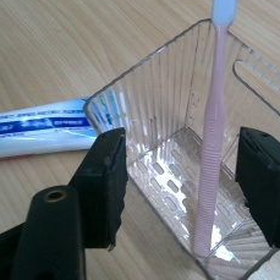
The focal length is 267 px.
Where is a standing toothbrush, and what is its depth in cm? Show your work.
Position in the image: (213, 138)
Endpoints: (205, 120), (225, 122)
Span in pixels = sqrt((225 - 205)^2 + (122 - 120)^2) = 20 px
True span: about 1.2 cm
Depth = focal length * true span / span in pixels = 267 * 1.2 / 20 = 16.0 cm
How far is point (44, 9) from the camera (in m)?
0.33
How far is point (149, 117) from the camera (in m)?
0.20
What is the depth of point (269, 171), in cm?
7.8
